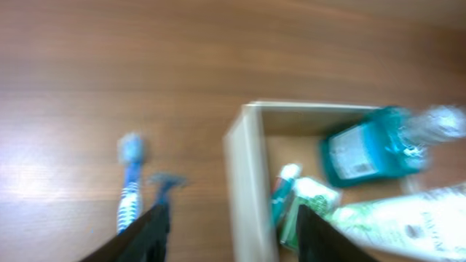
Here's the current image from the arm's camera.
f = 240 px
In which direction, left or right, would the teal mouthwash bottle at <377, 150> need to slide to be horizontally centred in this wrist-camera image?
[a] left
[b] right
a
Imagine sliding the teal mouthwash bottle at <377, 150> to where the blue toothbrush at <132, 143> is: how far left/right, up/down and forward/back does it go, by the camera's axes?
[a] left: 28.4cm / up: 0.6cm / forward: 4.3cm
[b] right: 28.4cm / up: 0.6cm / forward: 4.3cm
a
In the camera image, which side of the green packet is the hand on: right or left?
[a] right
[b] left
b
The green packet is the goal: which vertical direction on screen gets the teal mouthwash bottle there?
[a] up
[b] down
b
